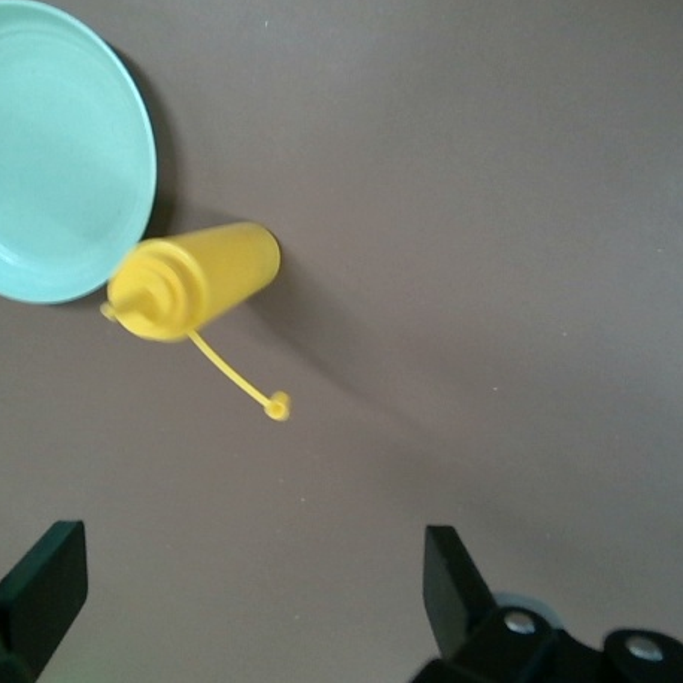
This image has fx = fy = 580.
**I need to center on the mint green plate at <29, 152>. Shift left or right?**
The mint green plate at <29, 152>? left.

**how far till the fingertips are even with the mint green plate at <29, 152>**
26.6cm along the approach axis.

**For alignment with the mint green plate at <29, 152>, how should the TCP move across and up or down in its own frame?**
Move the gripper 17.9cm left and 15.5cm up.

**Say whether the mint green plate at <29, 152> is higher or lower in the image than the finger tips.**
In the image, the mint green plate at <29, 152> appears higher than the finger tips.

